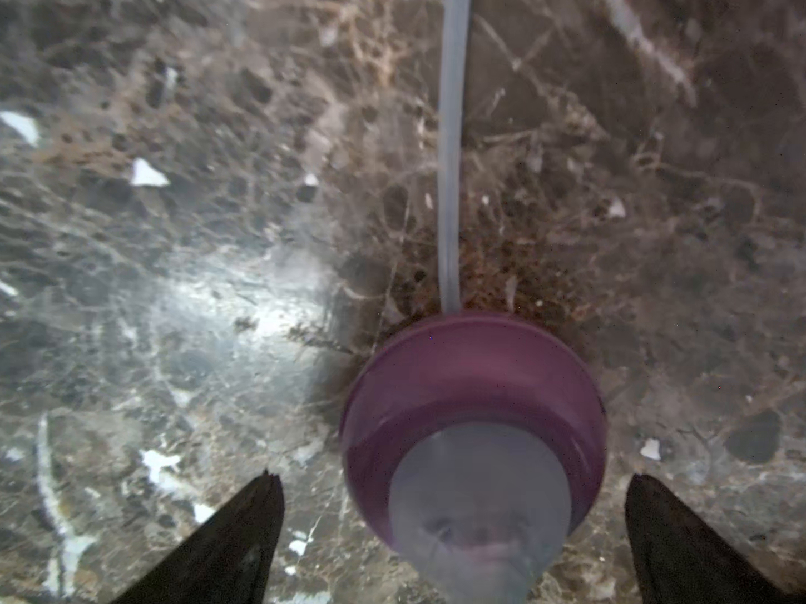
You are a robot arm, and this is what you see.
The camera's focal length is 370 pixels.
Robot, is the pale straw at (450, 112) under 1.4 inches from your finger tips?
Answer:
No
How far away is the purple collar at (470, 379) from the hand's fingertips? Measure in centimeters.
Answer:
My estimate: 3.6 centimeters.
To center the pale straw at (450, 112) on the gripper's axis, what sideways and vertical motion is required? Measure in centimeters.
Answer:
The gripper should go 0.1 centimeters to the left and 8.2 centimeters up.
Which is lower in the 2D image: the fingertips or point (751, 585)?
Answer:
Point (751, 585) is lower in the 2D image.
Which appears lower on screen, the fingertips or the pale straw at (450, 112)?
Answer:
In the camera image, the fingertips appear lower than the pale straw at (450, 112).
